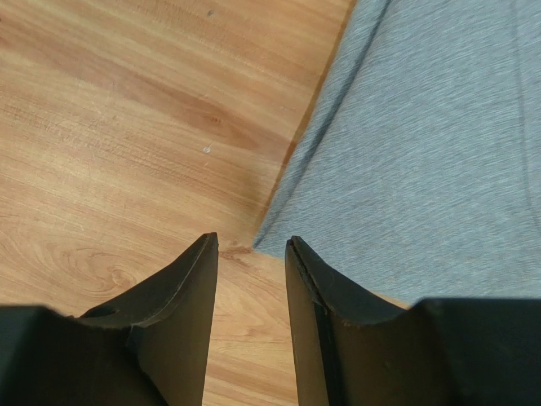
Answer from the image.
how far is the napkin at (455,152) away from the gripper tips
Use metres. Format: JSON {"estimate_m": 0.136}
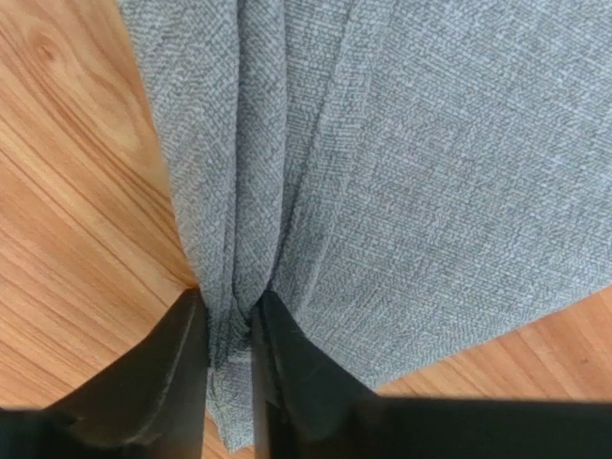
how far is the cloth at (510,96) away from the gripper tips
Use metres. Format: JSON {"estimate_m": 0.082}
